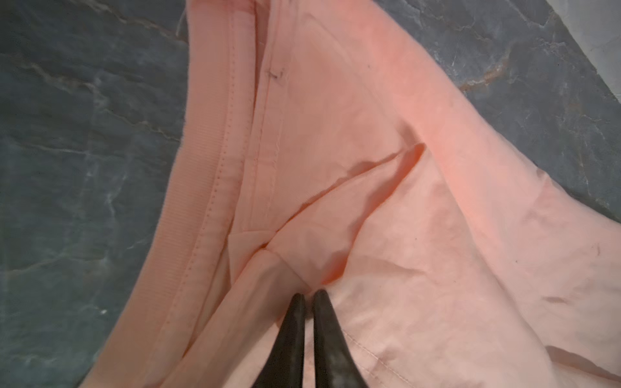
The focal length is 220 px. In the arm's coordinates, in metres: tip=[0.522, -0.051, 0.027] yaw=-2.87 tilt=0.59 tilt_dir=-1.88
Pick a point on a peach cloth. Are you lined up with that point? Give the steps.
Peach cloth: at (346, 179)
Spot straight below the gripper: (308, 310)
Gap right in the image ≈ 0.018 m
Gap up in the image ≈ 0.053 m
Image right, in the arm's axes = (cos(yaw), sin(yaw)) = (cos(-2.87), sin(-2.87)) = (-0.963, -0.268)
Image up, in the arm's axes = (-sin(yaw), cos(yaw)) = (0.268, -0.963)
Move = gap right × image right + gap up × image up = 0.018 × (-0.963, -0.268) + 0.053 × (0.268, -0.963) = (-0.003, -0.056) m
Goal = tip + move = (0.522, -0.051) + (-0.003, -0.056) = (0.519, -0.107) m
Distance to move = √((-0.003)² + (-0.056)²) = 0.056 m
Lined up (within 0.02 m)? 0.056 ≥ 0.02, so no
